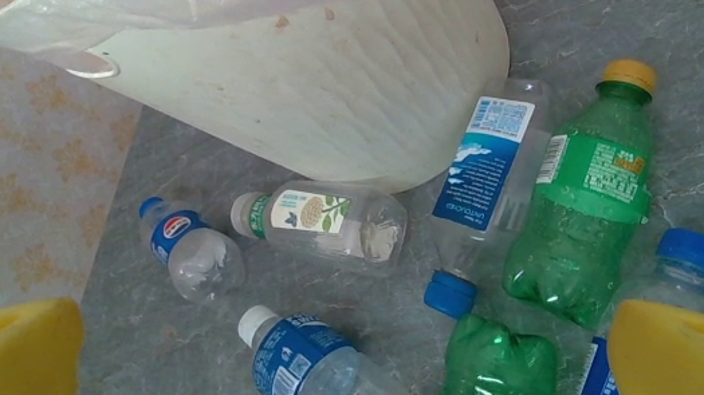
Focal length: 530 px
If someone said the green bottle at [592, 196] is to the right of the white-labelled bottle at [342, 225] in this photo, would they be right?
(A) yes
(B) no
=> A
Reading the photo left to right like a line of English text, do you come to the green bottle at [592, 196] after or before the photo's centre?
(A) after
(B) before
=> A
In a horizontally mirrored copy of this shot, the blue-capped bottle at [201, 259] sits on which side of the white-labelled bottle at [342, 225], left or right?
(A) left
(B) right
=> B
